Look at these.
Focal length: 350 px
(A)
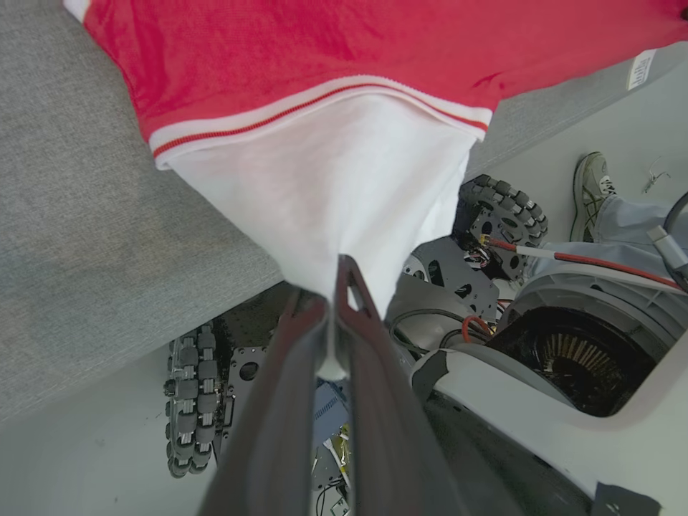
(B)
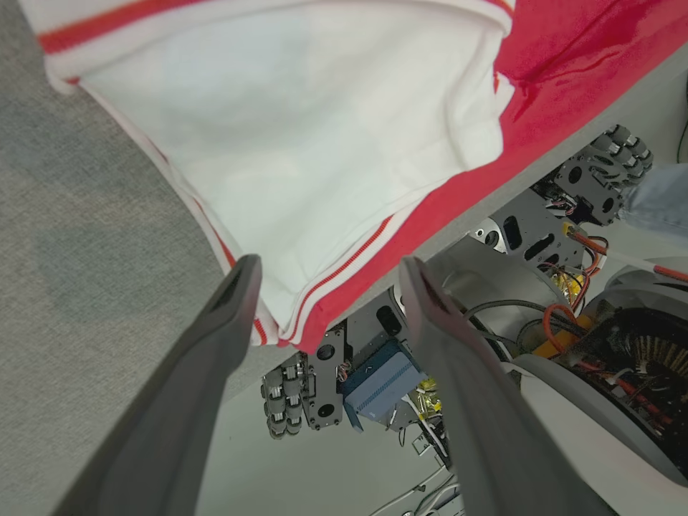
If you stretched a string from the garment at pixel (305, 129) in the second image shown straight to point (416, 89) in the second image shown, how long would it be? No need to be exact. 47 mm
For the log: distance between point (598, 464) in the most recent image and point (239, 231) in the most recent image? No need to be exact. 247 mm
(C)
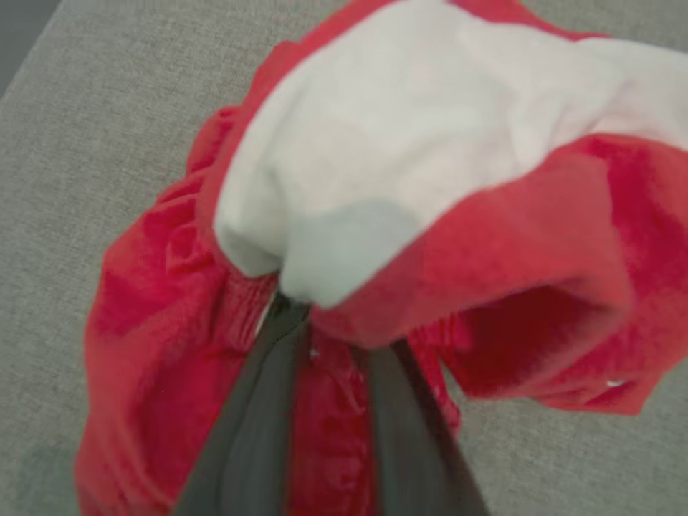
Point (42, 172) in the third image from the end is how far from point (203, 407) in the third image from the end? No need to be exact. 334 mm
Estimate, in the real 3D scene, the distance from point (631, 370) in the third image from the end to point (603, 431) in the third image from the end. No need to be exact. 125 mm
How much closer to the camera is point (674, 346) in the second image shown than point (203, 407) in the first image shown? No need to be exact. 118 mm
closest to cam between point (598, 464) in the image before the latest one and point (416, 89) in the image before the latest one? Point (416, 89) in the image before the latest one
